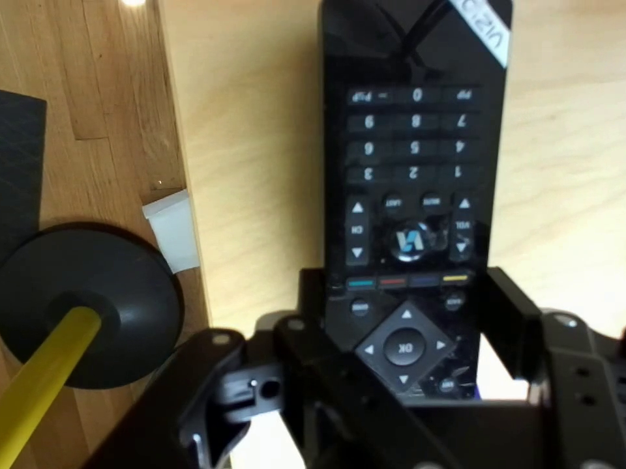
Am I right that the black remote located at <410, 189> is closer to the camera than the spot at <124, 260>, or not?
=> yep
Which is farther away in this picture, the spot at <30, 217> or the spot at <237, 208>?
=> the spot at <30, 217>
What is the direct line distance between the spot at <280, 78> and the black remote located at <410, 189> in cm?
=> about 6 cm
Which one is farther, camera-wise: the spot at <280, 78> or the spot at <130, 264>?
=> the spot at <130, 264>
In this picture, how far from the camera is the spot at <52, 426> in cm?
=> about 105 cm
